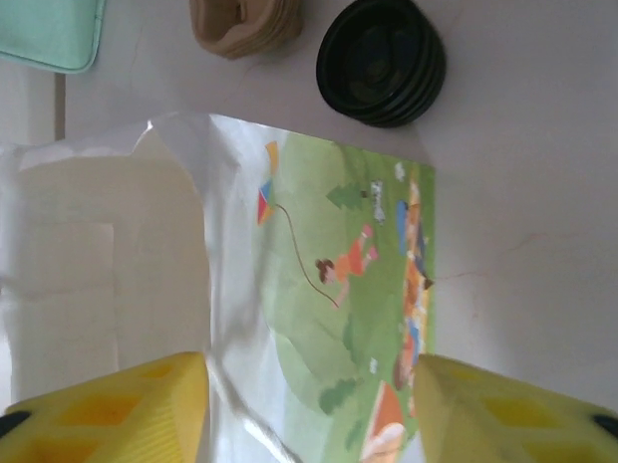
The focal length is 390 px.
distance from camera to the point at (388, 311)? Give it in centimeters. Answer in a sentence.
The distance from the camera to the point at (388, 311) is 23.6 centimetres.
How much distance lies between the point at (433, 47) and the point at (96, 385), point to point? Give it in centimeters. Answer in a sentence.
Taking depth into account, the point at (433, 47) and the point at (96, 385) are 28.1 centimetres apart.
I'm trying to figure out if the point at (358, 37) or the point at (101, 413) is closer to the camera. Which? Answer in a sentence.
Comparing the point at (358, 37) with the point at (101, 413), the nearer to the camera is the point at (101, 413).
